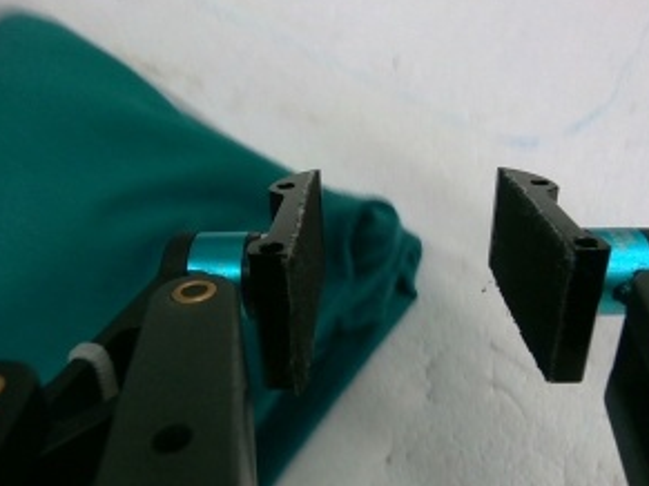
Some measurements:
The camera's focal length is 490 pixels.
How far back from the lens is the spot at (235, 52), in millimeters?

203 mm from the camera.

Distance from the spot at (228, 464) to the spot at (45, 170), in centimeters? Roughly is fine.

Approximately 17 cm.

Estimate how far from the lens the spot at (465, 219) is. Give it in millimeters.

The spot at (465, 219) sits about 156 mm away.

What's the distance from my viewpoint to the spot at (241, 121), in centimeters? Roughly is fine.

Somewhere near 19 cm.

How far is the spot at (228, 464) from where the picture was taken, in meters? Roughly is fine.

Maybe 0.05 m.

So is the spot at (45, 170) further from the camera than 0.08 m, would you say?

Yes.

